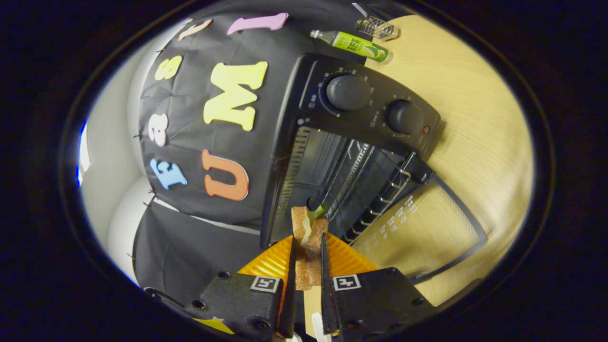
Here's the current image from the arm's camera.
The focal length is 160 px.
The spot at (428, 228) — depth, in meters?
It's about 0.139 meters away.
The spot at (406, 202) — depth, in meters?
It's about 0.191 meters away.
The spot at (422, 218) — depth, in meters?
It's about 0.155 meters away.
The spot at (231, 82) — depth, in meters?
It's about 0.510 meters away.
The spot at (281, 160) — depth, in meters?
It's about 0.153 meters away.
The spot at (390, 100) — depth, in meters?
It's about 0.110 meters away.
